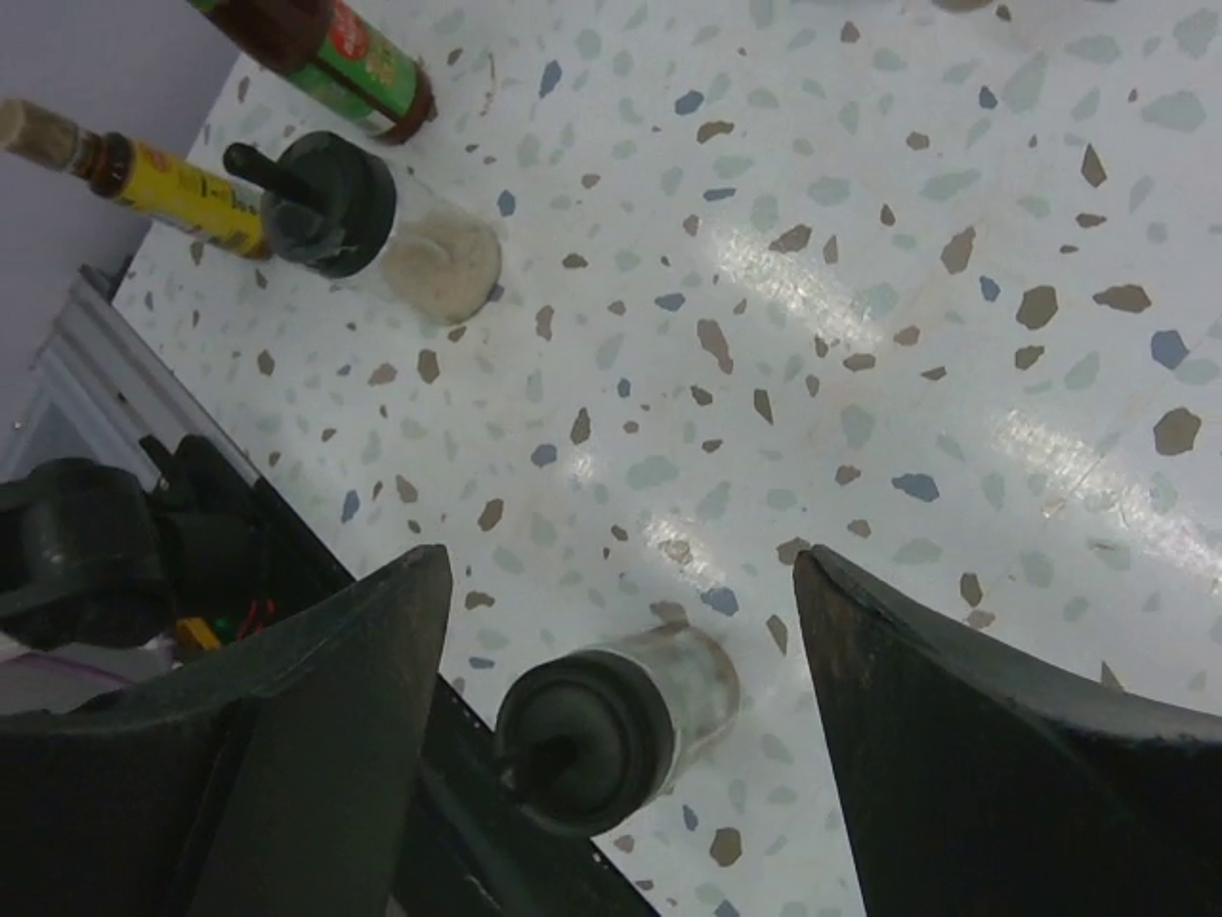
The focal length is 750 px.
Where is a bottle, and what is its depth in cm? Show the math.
Position in the image: (128, 172)
Edge pixels: (124, 202), (148, 146)
Apparent span = √((148 − 124)² + (202 − 146)²) = 61 px
Real span ≈ 3.4 cm
Depth = focal length × real span ÷ apparent span = 750 × 3.4 ÷ 61 = 41.8 cm
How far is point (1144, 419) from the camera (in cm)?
29.2
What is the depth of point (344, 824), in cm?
9.5
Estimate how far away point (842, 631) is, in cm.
11.8
